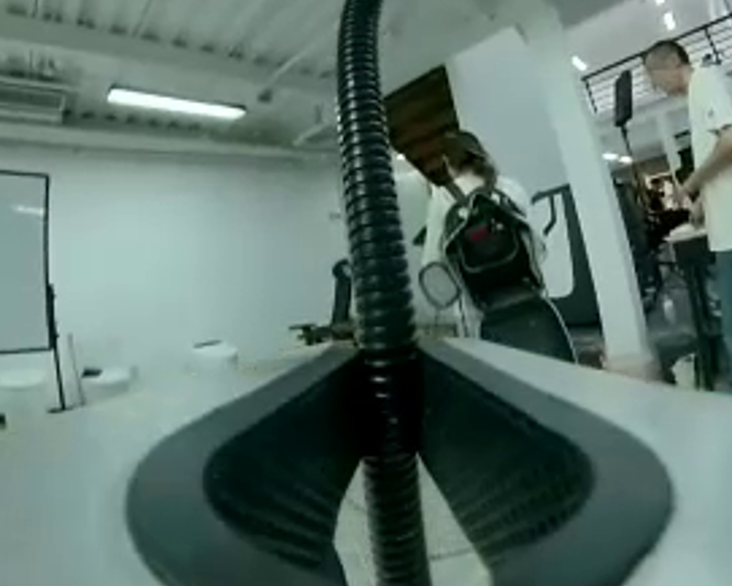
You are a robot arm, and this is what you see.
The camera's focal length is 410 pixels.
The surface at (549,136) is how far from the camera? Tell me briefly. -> It's 2.85 m away.
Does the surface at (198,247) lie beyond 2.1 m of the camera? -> yes
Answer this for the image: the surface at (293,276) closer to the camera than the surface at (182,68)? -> no
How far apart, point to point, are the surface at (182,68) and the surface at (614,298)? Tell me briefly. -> 3.45 m
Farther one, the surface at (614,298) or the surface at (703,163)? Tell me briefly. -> I think the surface at (614,298).
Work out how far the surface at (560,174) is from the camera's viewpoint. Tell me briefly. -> It's roughly 2.91 m from the lens.
